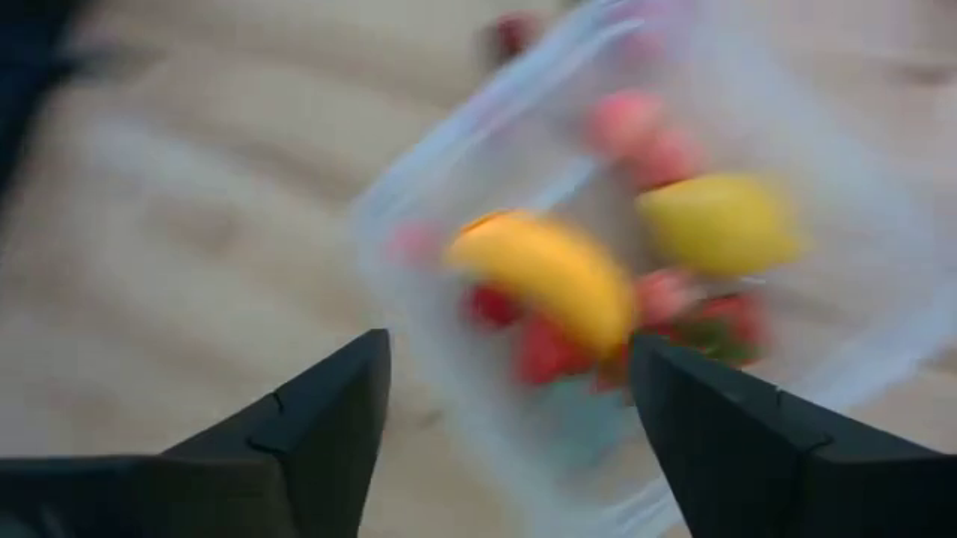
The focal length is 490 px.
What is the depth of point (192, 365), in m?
0.295
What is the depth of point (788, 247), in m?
0.200
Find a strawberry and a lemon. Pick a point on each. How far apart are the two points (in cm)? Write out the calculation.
Strawberry: pixel (494, 308), depth ≈ 23.1 cm
Lemon: pixel (719, 218), depth ≈ 20.4 cm
Offset in the image plane ≈ 10.2 cm
Depth offset = 23.1 - 20.4 = 2.7 cm
Distance = sqrt(offset in the image plane^2 + depth offset^2) = sqrt(10.2^2 + 2.7^2) = 10.6 cm
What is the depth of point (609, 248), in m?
0.243
